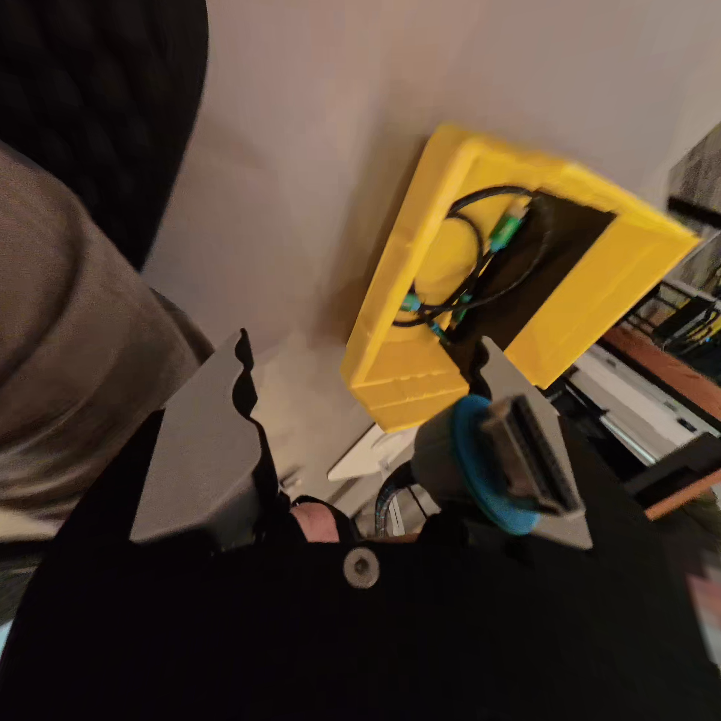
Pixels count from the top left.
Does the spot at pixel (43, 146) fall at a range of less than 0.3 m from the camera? yes
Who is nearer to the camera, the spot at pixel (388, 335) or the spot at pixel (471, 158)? the spot at pixel (471, 158)
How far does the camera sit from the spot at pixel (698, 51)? approx. 0.271 m
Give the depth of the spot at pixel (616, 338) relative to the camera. approx. 2.181 m
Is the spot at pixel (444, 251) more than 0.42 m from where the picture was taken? no
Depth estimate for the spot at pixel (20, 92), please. approx. 0.107 m
